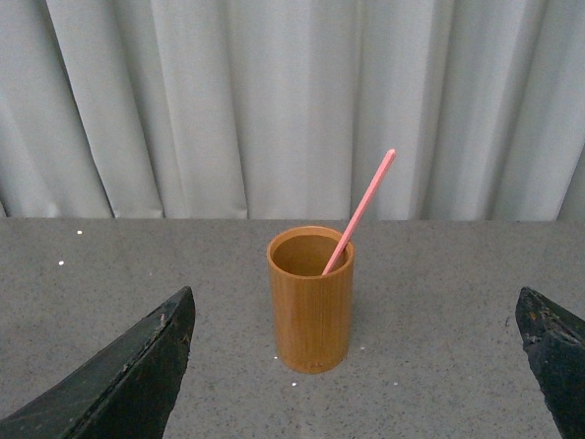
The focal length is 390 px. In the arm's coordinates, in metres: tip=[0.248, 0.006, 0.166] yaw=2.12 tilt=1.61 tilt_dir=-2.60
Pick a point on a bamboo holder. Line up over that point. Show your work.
Bamboo holder: at (310, 313)
Spot straight below the gripper: below the image
Error right in the image ≈ -0.018 m
Error up in the image ≈ 0.193 m
Image right, in the arm's axes = (cos(yaw), sin(yaw)) = (cos(2.12), sin(2.12)) = (-0.522, 0.853)
Image up, in the arm's axes = (-sin(yaw), cos(yaw)) = (-0.853, -0.522)
Move = error right × image right + error up × image up = -0.018 × (-0.522, 0.853) + 0.193 × (-0.853, -0.522) = (-0.155, -0.116) m
New position = tip + move = (0.248, 0.006) + (-0.155, -0.116) = (0.093, -0.110) m
Distance to move = √((-0.155)² + (-0.116)²) = 0.194 m
Lined up before moving (within 0.02 m)? 0.194 ≥ 0.02, so no
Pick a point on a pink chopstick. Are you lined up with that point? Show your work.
Pink chopstick: at (359, 209)
Spot straight below the gripper: below the image
Error right in the image ≈ 0.031 m
Error up in the image ≈ 0.250 m
Image right, in the arm's axes = (cos(yaw), sin(yaw)) = (cos(2.12), sin(2.12)) = (-0.522, 0.853)
Image up, in the arm's axes = (-sin(yaw), cos(yaw)) = (-0.853, -0.522)
Move = error right × image right + error up × image up = 0.031 × (-0.522, 0.853) + 0.250 × (-0.853, -0.522) = (-0.229, -0.104) m
New position = tip + move = (0.248, 0.006) + (-0.229, -0.104) = (0.019, -0.098) m
Distance to move = √((-0.229)² + (-0.104)²) = 0.252 m
Lined up (within 0.02 m)? 0.252 ≥ 0.02, so no
